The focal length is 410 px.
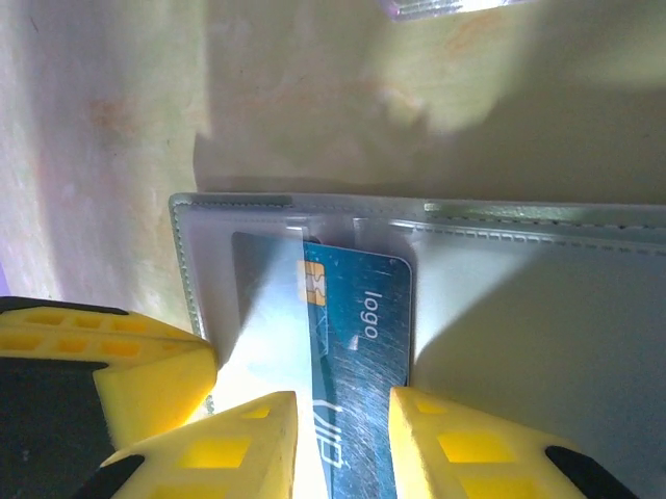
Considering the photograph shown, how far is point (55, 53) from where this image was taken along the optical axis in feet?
0.658

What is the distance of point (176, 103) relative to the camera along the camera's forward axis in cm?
14.0

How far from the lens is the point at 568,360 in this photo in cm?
7.4

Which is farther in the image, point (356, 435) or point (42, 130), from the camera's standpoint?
point (42, 130)

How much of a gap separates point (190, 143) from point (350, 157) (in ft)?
0.233

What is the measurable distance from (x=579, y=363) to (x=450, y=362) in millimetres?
25

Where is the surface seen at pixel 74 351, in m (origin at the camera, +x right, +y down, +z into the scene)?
(-0.074, 0.029, 0.113)

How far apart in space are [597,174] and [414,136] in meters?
0.034

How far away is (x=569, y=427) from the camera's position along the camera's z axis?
0.251ft

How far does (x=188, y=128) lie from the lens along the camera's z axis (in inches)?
5.46

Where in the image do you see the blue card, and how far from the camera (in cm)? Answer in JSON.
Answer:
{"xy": [360, 312], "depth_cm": 9.4}

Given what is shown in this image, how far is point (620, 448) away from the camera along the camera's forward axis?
0.235 feet

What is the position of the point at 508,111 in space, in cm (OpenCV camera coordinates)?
(3.1, -2.5, 7.1)

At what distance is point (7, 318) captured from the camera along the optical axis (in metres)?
0.120

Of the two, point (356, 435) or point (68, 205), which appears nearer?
point (356, 435)

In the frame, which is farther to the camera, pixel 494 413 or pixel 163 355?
pixel 163 355

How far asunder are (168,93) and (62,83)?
0.105m

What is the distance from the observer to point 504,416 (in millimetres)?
85
